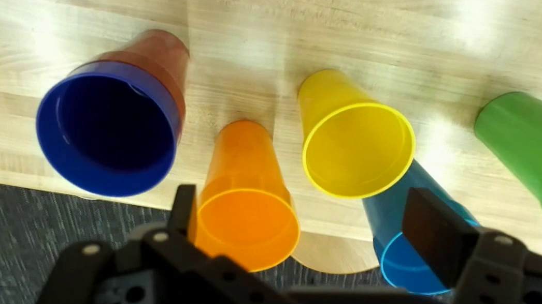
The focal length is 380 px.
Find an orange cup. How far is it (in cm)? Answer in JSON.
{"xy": [248, 205], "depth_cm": 36.7}
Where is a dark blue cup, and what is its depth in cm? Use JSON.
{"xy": [107, 132], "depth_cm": 31.0}
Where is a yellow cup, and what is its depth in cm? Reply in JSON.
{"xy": [353, 137], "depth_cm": 36.9}
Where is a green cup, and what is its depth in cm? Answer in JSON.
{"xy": [527, 142], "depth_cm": 34.2}
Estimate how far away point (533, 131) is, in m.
0.34
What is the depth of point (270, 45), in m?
0.38
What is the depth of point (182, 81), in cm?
29.6
